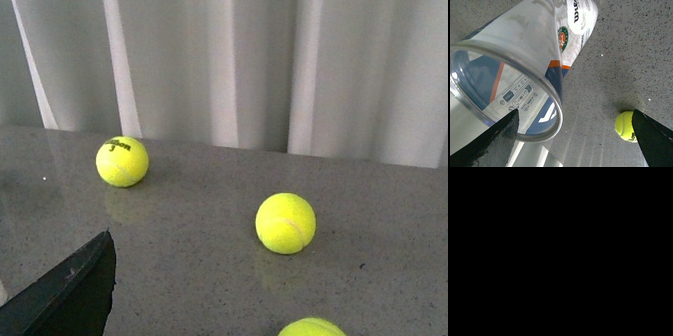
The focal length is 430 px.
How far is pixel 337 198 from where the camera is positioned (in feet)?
1.89

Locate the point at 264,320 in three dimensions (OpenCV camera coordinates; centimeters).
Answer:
(3.9, 14.7, 41.2)

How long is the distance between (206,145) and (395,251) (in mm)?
341

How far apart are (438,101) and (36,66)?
23.64 inches

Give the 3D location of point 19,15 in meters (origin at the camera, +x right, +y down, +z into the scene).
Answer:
(-0.293, -0.219, 0.617)

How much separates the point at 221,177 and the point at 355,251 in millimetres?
222

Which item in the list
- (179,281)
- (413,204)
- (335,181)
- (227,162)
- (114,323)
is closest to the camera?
(114,323)

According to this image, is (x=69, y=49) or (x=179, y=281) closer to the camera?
(x=179, y=281)

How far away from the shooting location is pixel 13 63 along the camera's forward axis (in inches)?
28.06

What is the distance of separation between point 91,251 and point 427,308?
41.9cm

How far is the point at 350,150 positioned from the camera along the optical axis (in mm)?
679

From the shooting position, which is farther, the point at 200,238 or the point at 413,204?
the point at 413,204

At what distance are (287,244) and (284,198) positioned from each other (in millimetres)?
51

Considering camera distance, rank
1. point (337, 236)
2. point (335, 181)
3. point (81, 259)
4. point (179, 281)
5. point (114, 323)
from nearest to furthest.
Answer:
point (81, 259), point (114, 323), point (179, 281), point (337, 236), point (335, 181)

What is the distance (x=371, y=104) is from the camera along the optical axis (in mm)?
630

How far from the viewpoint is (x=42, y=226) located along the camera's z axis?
53.6cm

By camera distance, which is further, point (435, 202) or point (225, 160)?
point (225, 160)

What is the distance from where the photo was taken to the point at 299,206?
46.3cm

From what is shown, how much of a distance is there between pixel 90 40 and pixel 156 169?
232 millimetres

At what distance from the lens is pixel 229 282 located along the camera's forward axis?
453 millimetres

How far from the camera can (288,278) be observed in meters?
0.46

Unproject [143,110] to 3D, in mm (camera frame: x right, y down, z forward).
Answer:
(-128, -92, 686)

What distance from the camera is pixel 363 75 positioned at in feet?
1.98
